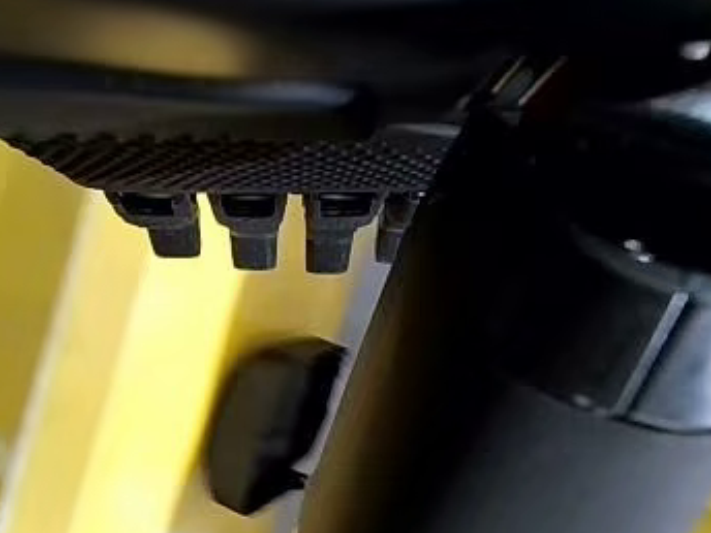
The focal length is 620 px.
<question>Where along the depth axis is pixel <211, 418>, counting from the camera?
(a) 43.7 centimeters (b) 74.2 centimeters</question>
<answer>(a)</answer>
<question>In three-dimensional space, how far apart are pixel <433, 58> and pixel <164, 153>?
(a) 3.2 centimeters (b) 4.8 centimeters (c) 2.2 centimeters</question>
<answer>(b)</answer>
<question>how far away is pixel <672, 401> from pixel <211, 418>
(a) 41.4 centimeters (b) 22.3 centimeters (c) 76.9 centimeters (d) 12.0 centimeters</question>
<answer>(a)</answer>
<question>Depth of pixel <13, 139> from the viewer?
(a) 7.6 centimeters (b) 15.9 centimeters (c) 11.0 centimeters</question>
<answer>(a)</answer>
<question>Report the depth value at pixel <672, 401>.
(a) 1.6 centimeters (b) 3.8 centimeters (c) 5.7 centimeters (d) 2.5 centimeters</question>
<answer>(c)</answer>
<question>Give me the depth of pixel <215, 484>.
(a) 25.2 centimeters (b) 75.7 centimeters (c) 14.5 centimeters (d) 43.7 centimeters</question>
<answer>(d)</answer>
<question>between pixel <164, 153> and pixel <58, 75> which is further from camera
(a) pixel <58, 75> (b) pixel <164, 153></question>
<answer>(b)</answer>
